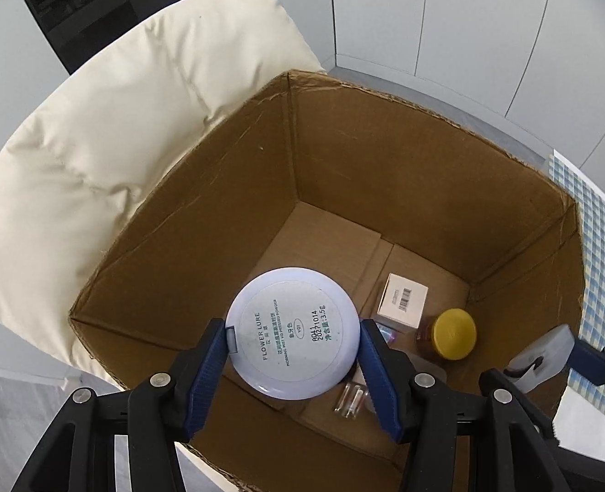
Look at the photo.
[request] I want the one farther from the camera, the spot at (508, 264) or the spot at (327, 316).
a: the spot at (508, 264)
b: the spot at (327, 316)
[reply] a
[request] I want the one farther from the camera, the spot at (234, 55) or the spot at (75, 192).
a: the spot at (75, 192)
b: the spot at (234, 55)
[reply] b
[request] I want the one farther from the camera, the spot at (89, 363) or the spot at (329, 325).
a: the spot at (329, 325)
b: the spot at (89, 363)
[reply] b
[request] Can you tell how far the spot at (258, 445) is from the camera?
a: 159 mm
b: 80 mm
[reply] a
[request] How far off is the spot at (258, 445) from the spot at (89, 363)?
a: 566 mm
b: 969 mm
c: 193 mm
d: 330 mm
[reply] c
